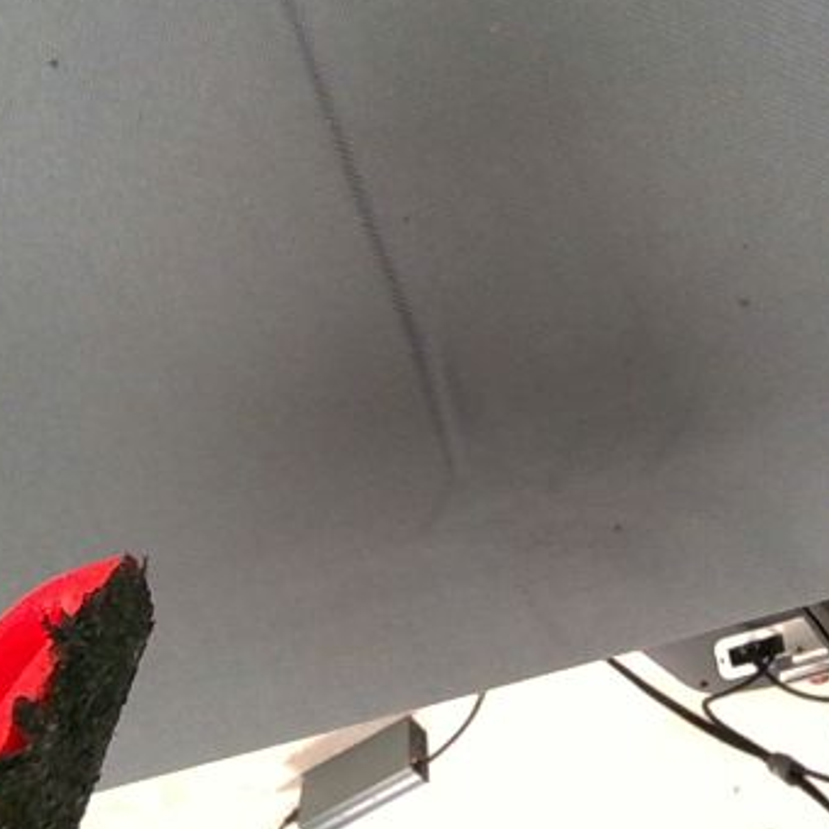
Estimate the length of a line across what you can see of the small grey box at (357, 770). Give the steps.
True size ~ 9.2 cm
Endpoints: (347, 751), (376, 805)
Size in the image = sqrt((376 - 347)**2 + (805 - 751)**2) = 61 px
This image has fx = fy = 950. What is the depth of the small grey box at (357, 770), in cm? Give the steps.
Distance from the camera = focal length * true size / size in the image = 950 * 9.2 / 61 = 143.3 cm
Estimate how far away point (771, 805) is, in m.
1.614
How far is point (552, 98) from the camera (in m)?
0.181
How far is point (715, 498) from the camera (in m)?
0.227
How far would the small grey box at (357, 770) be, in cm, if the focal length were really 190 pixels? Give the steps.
Distance from the camera = focal length * true size / size in the image = 190 * 9.2 / 61 = 28.7 cm
